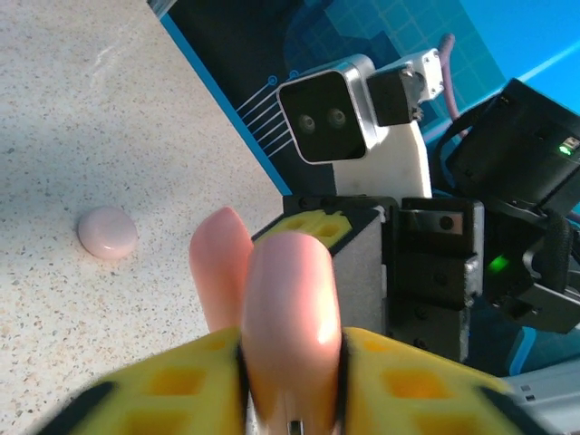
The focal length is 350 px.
Find the distance between pixel (22, 174) and pixel (514, 219). In centimeters, please. Digits only. -> 36.1
How far into the scene is pixel (514, 219), counting from the camera, in centimeters? Digits only. -> 21.1
Tell me if pixel (395, 225) is beyond 10 centimetres from the camera. -> yes
Between pixel (75, 302) and pixel (538, 365), how far is it, in centimeters? Digits only. -> 80.7
